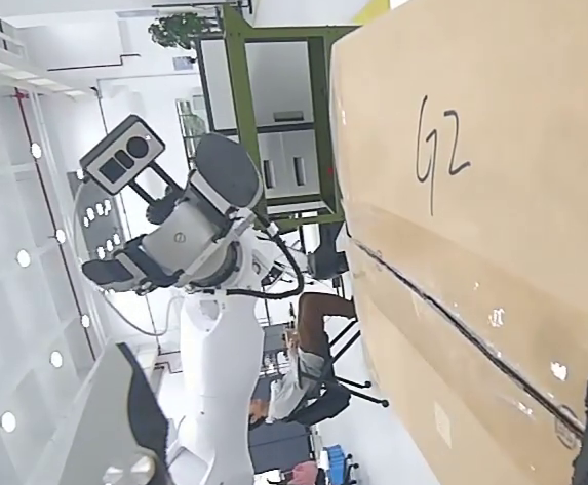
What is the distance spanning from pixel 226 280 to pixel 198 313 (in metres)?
0.075

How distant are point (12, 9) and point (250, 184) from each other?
623.9cm

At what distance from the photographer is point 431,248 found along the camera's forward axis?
208mm

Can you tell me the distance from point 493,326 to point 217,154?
11.14 inches

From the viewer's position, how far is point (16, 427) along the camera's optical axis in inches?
220.36

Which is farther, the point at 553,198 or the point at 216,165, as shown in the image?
the point at 216,165

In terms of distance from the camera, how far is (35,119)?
696.8 centimetres

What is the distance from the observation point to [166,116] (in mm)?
6562

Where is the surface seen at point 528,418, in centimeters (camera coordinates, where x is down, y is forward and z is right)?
(5.8, 14.5, 7.6)

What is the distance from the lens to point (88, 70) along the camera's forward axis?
662.4cm

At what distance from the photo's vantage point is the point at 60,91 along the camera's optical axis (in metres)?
6.817

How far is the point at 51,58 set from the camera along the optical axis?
6.642m

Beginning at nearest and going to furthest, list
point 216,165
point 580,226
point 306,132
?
point 580,226 → point 216,165 → point 306,132

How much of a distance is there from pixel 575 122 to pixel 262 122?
6.578ft

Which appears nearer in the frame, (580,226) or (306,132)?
(580,226)

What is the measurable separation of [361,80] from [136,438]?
234 mm

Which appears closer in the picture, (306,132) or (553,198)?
(553,198)

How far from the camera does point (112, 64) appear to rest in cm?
655.9

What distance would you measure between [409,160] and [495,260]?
0.081 metres

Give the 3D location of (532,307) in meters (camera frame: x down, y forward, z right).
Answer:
(0.019, 0.136, 0.070)

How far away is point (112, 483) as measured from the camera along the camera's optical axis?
0.082 meters

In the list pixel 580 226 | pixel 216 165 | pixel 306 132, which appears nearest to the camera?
pixel 580 226

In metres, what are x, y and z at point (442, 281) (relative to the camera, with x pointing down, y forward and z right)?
(0.016, 0.201, 0.061)
